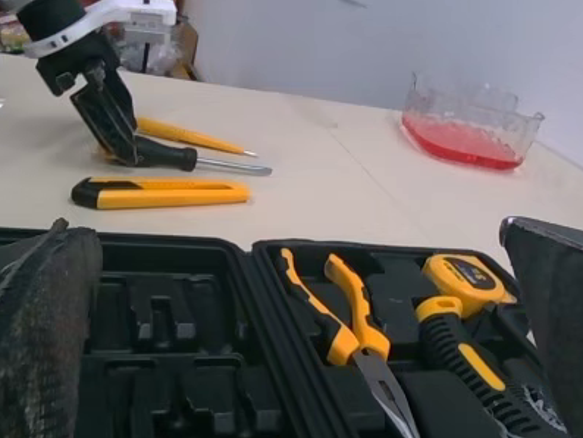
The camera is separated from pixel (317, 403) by 26.6 cm.
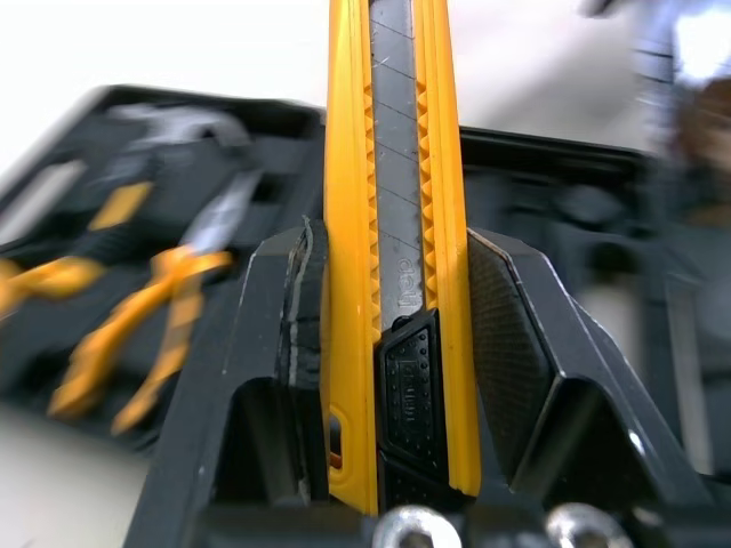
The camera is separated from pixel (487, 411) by 7.4 cm.
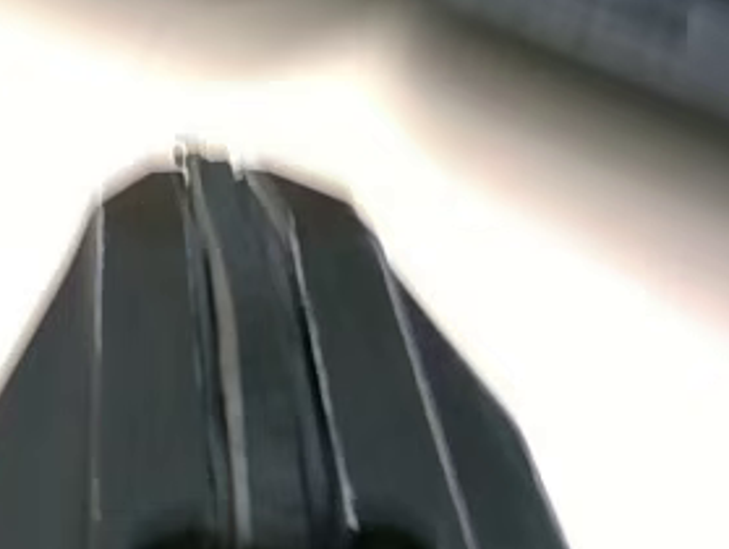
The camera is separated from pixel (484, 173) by 14.6 cm.
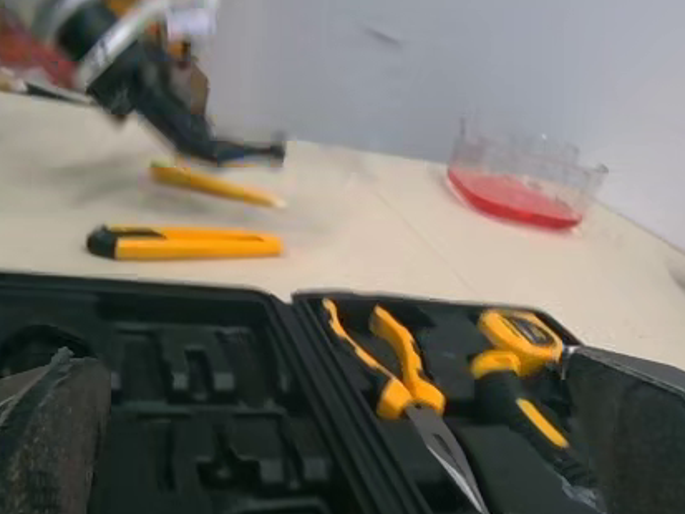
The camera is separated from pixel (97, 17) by 42.4 cm.
